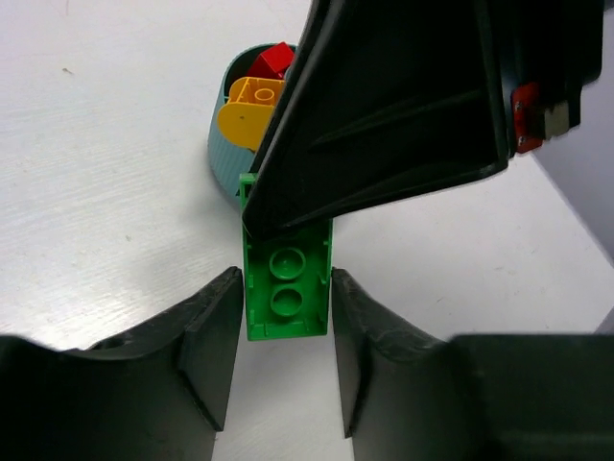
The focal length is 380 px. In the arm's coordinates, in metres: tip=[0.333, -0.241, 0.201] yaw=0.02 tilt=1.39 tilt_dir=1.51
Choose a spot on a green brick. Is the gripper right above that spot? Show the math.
Green brick: pixel (286, 271)
Spot straight below the gripper: (286, 276)
Gap right in the image ≈ -0.004 m
Gap up in the image ≈ -0.002 m
Image right, in the arm's axes = (cos(yaw), sin(yaw)) = (cos(0.02), sin(0.02)) = (1.000, 0.020)
Image up, in the arm's axes = (-sin(yaw), cos(yaw)) = (-0.020, 1.000)
Move = gap right · image right + gap up · image up = -0.004 · (1.000, 0.020) + (-0.002) · (-0.020, 1.000) = (-0.004, -0.002) m
Goal = tip + move = (0.333, -0.241) + (-0.004, -0.002) = (0.329, -0.243) m
Length of the move = √((-0.004)² + (-0.002)²) = 0.004 m
Lined up (within 0.02 m)? 0.004 < 0.02, so yes
